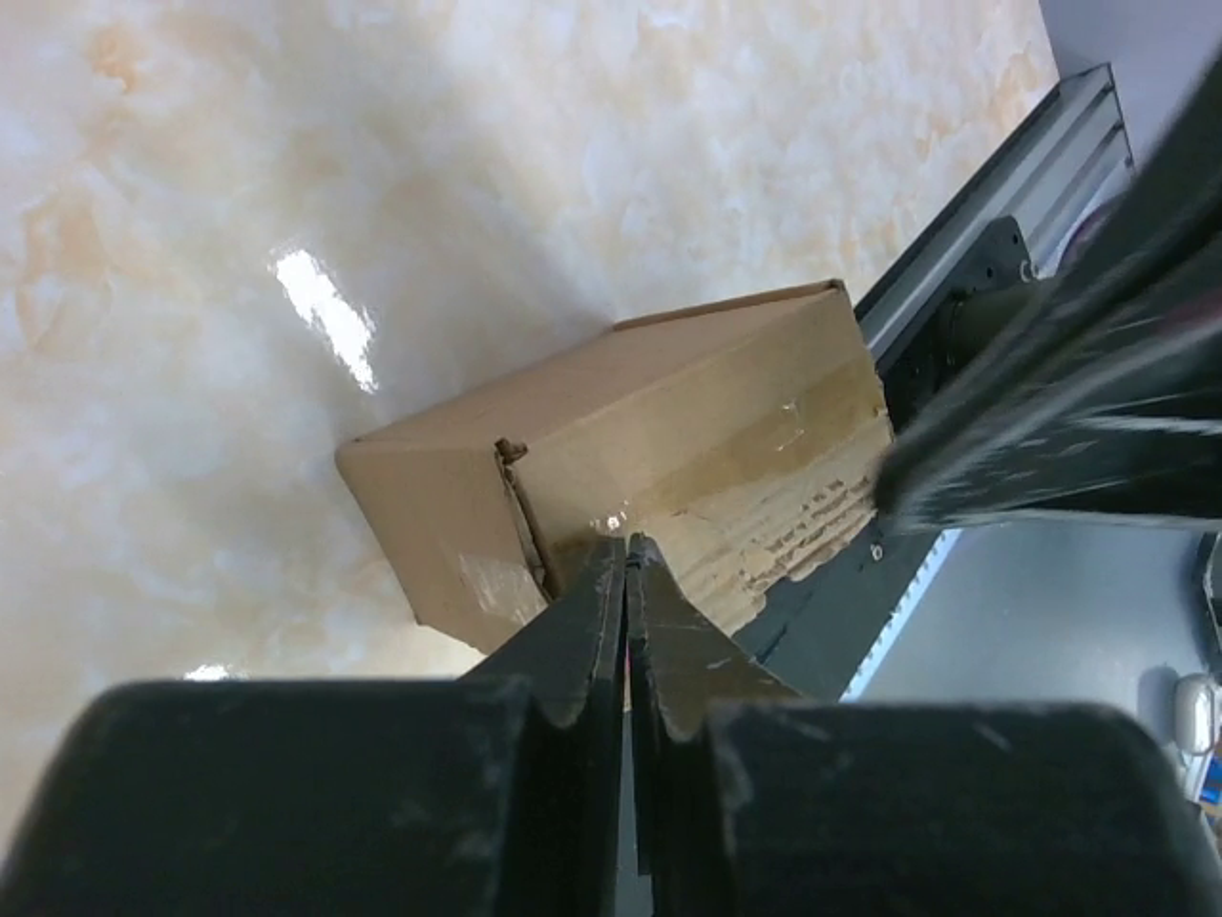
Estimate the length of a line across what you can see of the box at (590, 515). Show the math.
True size ≈ 14.4 cm
Edges: (408, 594), (881, 389)
Apparent size = sqrt((881 - 408)^2 + (594 - 389)^2) = 516 px
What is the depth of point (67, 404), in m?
0.178
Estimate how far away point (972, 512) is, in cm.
14.1
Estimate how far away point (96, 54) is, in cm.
18.0
